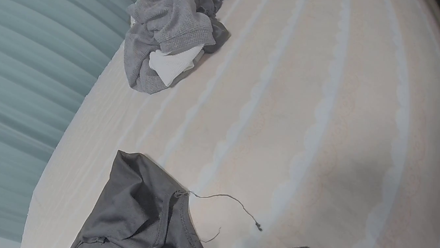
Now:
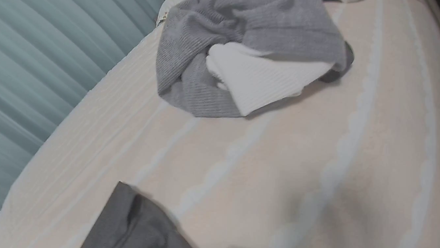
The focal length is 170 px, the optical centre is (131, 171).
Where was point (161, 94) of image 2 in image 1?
[132, 86]
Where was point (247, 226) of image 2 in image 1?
[168, 130]
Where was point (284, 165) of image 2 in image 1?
[182, 102]
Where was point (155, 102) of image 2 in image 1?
[130, 92]
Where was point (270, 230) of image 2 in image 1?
[176, 128]
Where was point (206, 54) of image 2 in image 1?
[148, 58]
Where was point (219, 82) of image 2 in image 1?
[155, 72]
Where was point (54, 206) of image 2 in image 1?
[78, 175]
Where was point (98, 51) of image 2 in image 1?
[85, 59]
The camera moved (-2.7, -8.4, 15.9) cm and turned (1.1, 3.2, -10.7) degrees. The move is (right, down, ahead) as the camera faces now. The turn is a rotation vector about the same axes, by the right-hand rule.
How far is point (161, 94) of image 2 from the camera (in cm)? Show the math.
Same point in image 1: (132, 86)
Lens distortion: too large to triangulate
Depth by eye ≈ 23.8 cm
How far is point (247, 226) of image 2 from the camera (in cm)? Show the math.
Same point in image 1: (168, 130)
Lens distortion: too large to triangulate
Depth by eye ≈ 9.9 cm
